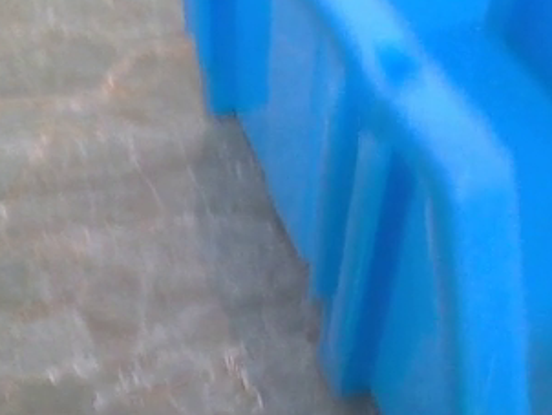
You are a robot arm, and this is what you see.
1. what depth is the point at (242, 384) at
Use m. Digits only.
0.216
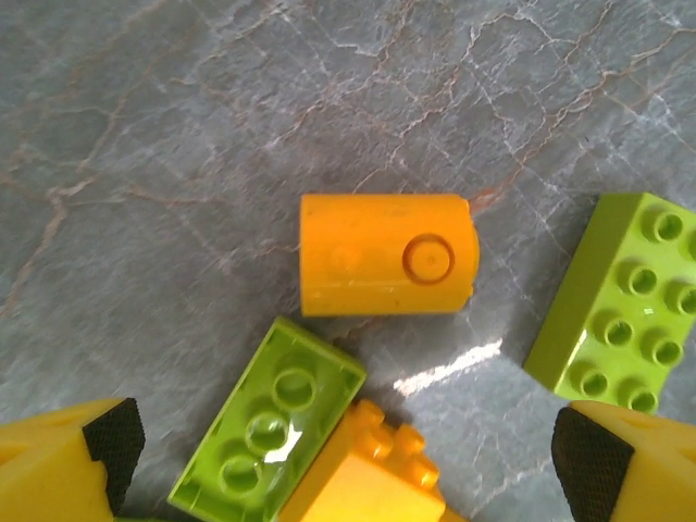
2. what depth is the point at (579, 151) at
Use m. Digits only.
0.135
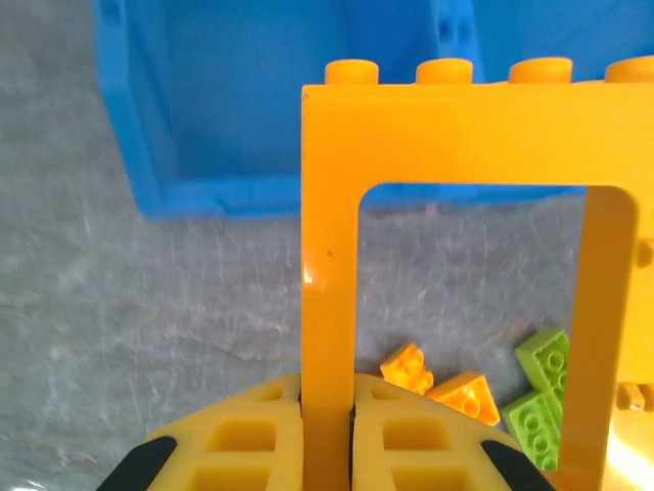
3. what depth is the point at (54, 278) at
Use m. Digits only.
0.234
